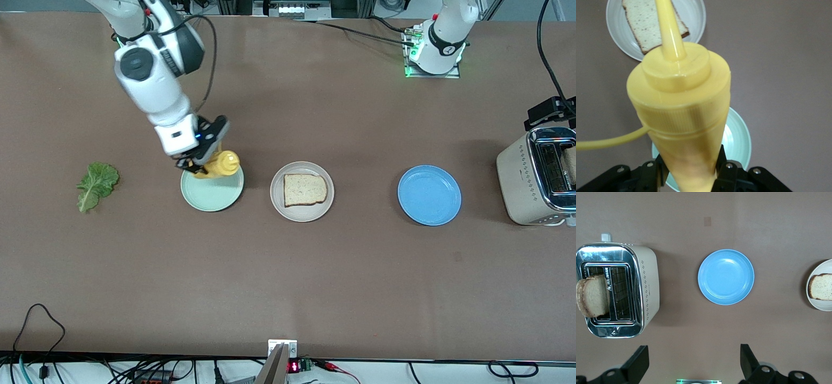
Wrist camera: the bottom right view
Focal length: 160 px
Q: What vertical offset, in the gripper frame, lies between the toaster at (x=618, y=290) and the gripper's approach axis in cm?
A: up by 3.8 centimetres
Q: is the blue plate at (x=726, y=277) on the gripper's right side
True or false?
A: true
Q: Is the toaster at (x=618, y=290) right of the gripper or left of it?
A: left
Q: How far is the blue plate at (x=726, y=277) in front of your fingers, counting only the gripper's forward direction in cm?
A: 40.4 centimetres
Q: How far forward, along the gripper's axis, is the toaster at (x=618, y=290) from the tips of the jaws in cm?
A: 24.6 centimetres
Q: Homework: given the wrist camera view, must the robot's hand move up or down to point directly at the blue plate at (x=726, y=277)?
A: up
